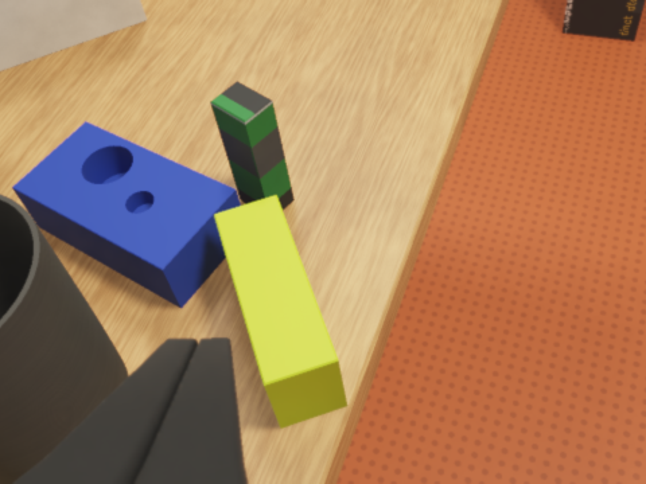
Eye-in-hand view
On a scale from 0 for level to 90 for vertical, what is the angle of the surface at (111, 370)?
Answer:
approx. 88 deg
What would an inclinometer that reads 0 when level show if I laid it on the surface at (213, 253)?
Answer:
approx. 90 deg
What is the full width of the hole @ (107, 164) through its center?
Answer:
approx. 33 millimeters
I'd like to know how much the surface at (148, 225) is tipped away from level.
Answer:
approx. 0 deg
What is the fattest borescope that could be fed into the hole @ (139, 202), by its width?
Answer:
approx. 18 millimeters
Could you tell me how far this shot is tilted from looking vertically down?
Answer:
approx. 38 deg
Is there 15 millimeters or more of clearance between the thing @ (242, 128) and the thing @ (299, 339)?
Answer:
yes
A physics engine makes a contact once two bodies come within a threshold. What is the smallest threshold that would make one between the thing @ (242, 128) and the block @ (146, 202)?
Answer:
approx. 14 millimeters
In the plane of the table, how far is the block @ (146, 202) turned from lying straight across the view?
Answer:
approx. 34 deg
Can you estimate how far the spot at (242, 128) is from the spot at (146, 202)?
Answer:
approx. 85 millimeters
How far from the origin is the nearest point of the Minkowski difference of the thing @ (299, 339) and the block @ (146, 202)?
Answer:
approx. 8 millimeters
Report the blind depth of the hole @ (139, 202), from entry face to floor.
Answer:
approx. 12 millimeters
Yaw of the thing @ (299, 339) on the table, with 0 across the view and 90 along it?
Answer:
approx. 72 deg
